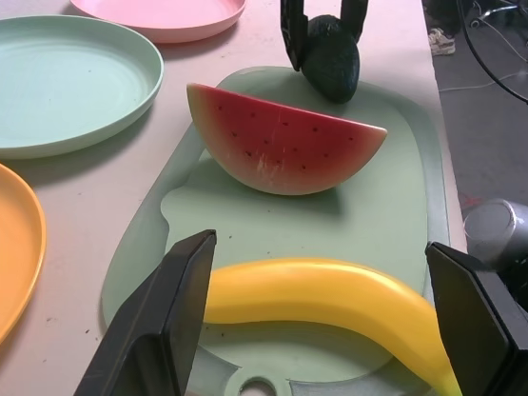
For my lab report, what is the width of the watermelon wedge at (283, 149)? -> 6.1 centimeters
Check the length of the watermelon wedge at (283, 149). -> 10.9 centimeters
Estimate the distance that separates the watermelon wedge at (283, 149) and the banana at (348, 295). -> 10.7 centimeters
